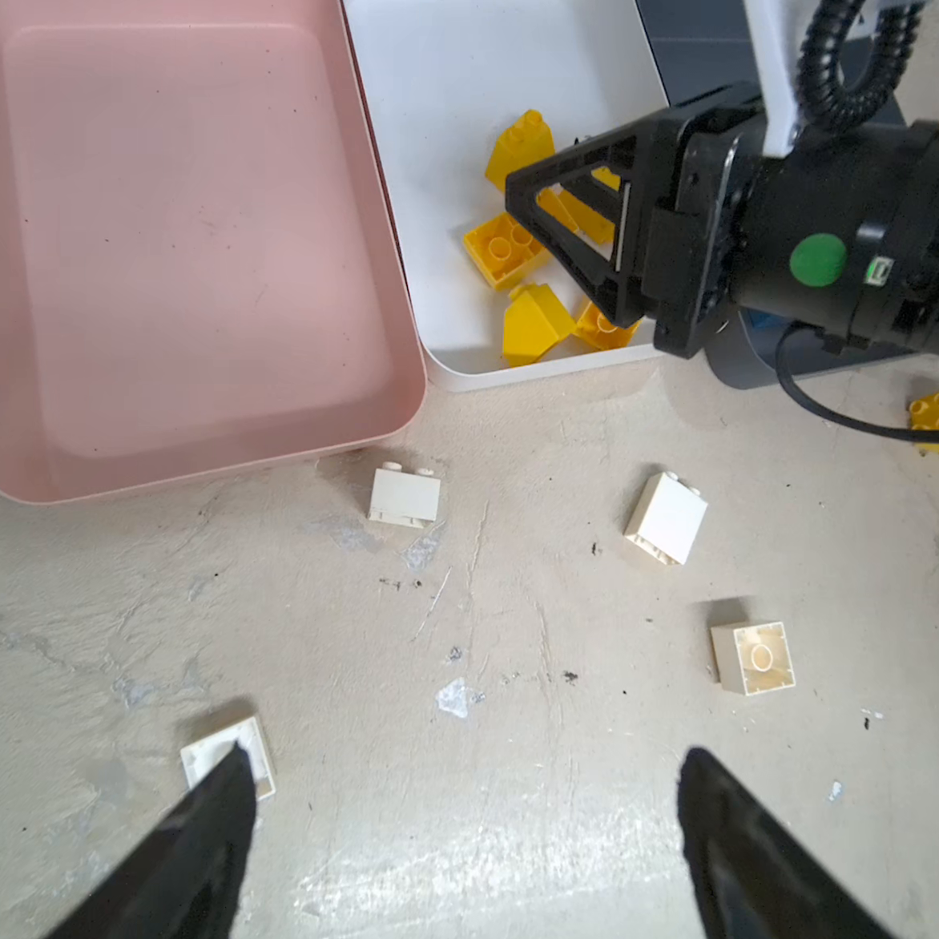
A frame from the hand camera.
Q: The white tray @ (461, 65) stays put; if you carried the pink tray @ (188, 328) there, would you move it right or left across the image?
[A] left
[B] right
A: [B]
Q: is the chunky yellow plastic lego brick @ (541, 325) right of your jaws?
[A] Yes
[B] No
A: [A]
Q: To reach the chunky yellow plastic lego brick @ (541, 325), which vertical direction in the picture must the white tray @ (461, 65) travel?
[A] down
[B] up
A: [A]
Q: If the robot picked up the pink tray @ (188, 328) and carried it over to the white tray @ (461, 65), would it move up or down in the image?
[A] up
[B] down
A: [A]
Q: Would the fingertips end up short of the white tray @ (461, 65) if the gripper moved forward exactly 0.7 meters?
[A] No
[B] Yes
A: [A]
